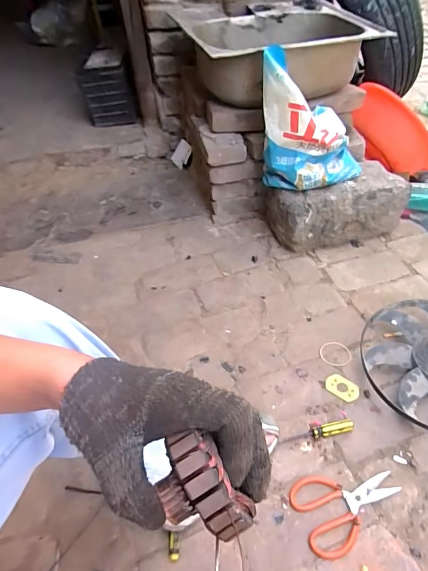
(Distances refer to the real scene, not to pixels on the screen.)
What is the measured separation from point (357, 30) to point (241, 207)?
0.570 metres

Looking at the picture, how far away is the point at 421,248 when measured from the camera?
1153mm

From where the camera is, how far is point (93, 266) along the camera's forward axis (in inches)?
46.71

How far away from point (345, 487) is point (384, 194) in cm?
78.5

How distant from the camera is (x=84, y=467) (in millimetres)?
750

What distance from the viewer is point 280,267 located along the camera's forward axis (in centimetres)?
112.7

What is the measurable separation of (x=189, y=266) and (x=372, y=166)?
24.41 inches

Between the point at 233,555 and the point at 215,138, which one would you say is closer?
the point at 233,555

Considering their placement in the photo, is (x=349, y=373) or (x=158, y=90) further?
(x=158, y=90)

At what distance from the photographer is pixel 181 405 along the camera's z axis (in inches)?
9.34

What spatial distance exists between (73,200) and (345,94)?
95.3cm

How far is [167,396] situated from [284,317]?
2.551 ft

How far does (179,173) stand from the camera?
151.0 cm

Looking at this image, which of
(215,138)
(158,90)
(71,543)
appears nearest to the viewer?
(71,543)

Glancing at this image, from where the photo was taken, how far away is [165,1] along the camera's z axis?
49.64 inches

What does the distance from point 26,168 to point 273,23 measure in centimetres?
97.7

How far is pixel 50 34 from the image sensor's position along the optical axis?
244.3cm

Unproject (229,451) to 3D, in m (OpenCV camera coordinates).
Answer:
(0.010, 0.103, 0.233)

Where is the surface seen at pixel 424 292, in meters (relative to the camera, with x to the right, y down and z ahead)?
(0.572, 0.024, 1.019)

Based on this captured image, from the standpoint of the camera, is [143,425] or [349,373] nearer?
[143,425]

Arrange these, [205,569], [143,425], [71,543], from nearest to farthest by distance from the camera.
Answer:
1. [143,425]
2. [205,569]
3. [71,543]

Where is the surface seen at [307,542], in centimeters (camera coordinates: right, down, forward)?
(15.8, 43.3, 61.1)

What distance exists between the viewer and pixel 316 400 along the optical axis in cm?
79.9
